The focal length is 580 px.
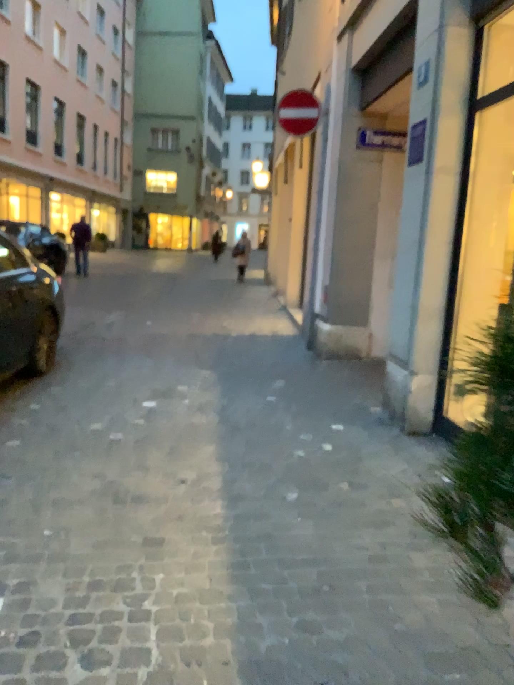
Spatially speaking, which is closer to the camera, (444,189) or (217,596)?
(217,596)

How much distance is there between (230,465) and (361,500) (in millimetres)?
784

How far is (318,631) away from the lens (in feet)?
6.32

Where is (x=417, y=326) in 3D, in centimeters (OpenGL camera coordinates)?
(111, 6, -393)

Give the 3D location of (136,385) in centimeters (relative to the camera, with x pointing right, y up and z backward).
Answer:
(-99, -42, -479)

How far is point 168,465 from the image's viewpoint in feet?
10.7

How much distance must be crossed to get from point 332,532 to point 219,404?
1.96 m

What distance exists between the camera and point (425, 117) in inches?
148

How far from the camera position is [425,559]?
2.37m

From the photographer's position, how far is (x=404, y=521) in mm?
2734

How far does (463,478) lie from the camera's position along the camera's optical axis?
0.69m

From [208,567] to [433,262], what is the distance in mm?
2479

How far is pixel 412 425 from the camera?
3711mm

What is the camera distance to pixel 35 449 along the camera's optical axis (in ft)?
11.2

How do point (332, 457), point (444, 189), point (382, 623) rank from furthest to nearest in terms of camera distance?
1. point (444, 189)
2. point (332, 457)
3. point (382, 623)

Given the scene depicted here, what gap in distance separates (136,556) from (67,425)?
1714 millimetres

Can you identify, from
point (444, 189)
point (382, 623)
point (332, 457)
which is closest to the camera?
point (382, 623)

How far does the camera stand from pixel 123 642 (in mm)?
1850

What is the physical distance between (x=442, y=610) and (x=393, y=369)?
97.6 inches

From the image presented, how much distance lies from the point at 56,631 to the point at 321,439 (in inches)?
86.0

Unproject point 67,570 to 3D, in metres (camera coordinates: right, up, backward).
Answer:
(-0.73, -0.91, -2.23)

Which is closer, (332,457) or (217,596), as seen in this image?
(217,596)
